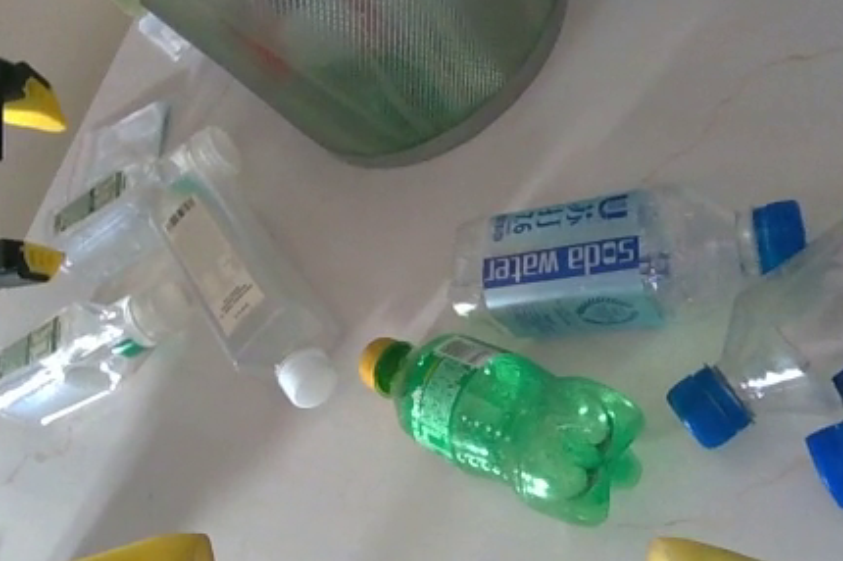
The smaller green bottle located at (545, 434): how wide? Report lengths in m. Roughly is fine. 0.06
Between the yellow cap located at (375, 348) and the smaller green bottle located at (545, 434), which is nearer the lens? smaller green bottle
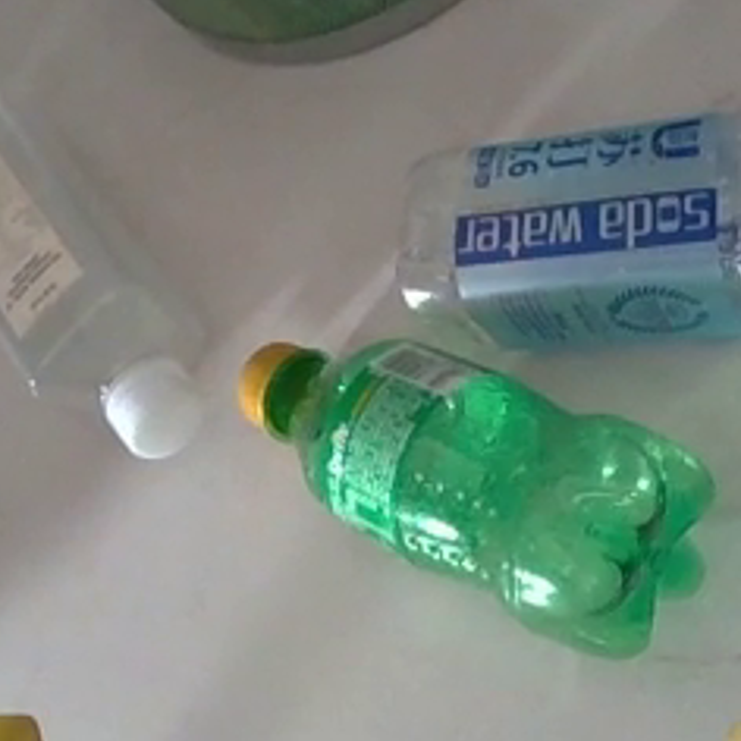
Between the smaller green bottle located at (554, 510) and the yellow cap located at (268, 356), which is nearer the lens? smaller green bottle
